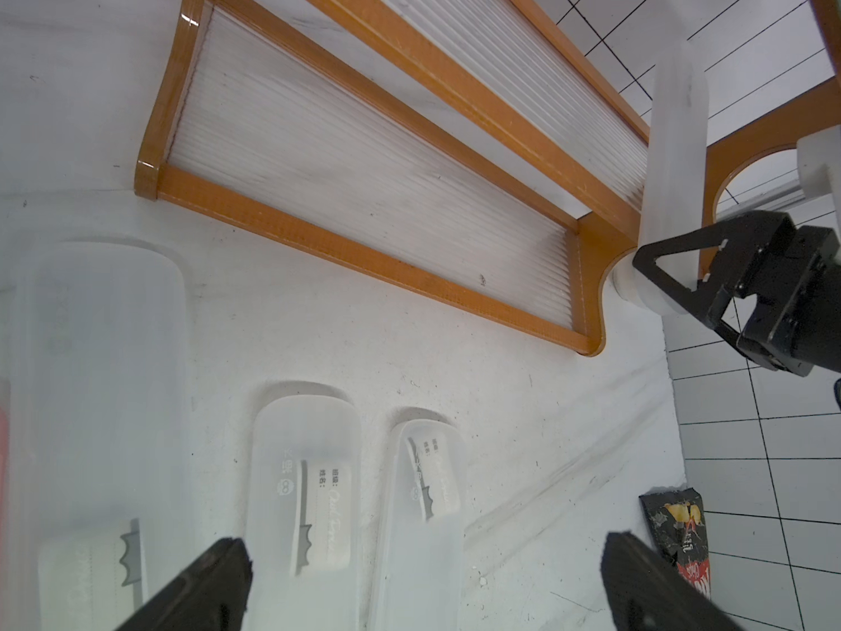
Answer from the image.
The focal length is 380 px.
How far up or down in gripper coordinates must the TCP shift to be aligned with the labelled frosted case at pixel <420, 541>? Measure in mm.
184 mm down

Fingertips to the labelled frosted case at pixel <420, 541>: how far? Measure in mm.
230 mm

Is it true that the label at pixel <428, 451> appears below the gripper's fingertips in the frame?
no

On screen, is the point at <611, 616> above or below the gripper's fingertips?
below

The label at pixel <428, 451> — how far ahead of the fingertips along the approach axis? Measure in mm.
182 mm

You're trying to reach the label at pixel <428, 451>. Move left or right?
right

